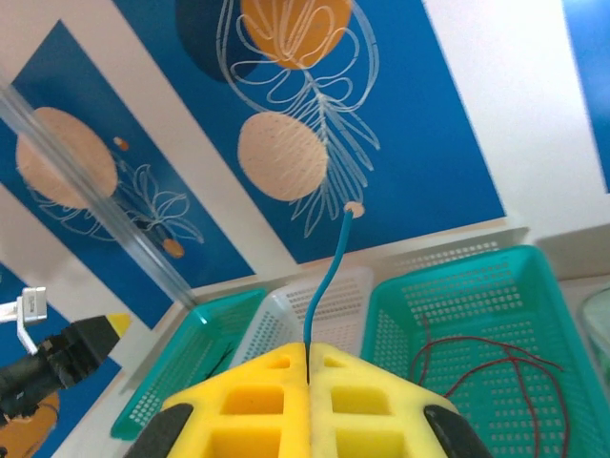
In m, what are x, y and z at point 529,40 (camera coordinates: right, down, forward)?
(0.263, -0.219, 0.431)

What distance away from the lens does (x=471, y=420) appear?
486mm

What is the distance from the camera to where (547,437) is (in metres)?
0.425

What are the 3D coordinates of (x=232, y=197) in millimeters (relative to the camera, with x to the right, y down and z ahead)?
(-144, -63, 760)

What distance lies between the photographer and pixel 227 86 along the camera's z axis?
610 millimetres

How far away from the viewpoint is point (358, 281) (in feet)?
2.366

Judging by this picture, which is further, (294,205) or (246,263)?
(246,263)

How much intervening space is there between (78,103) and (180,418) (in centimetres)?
86.5

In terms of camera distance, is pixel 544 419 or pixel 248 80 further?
pixel 248 80

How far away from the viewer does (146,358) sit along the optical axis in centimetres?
92.2

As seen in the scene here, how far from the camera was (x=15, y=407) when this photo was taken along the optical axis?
40.9 cm

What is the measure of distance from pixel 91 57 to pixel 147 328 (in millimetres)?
623

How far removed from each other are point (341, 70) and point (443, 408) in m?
0.532

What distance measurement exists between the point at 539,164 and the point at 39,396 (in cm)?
69.2

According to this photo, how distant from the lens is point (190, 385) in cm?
87.5

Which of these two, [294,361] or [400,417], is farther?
[294,361]

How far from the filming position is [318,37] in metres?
0.514
